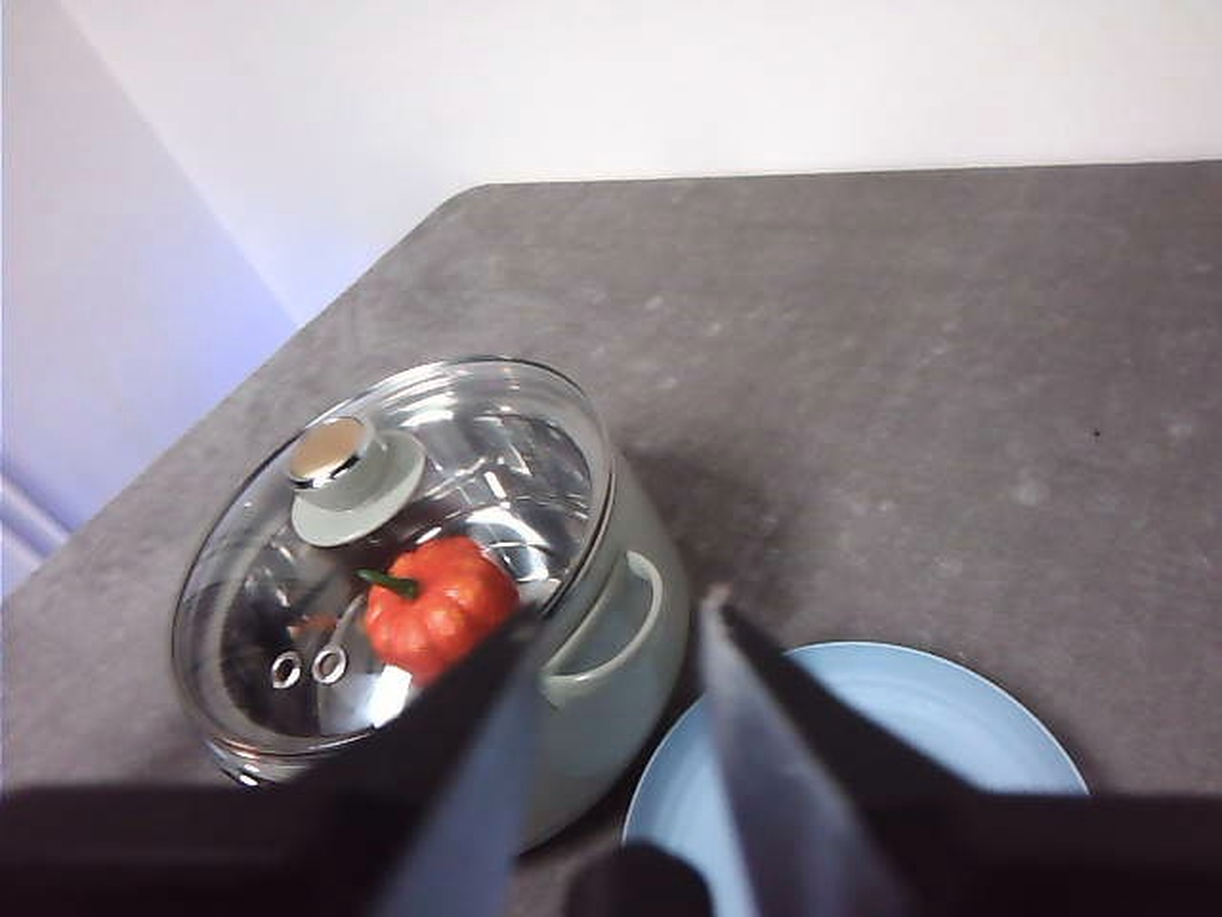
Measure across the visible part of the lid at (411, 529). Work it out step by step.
Real span ≈ 23.1 cm
Opposite edges: (178, 682), (592, 412)
Span in pixels = √((592 - 178)² + (682 - 412)²) = 494 px
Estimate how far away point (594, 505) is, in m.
0.39
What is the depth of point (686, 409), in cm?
62.8
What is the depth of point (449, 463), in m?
0.52
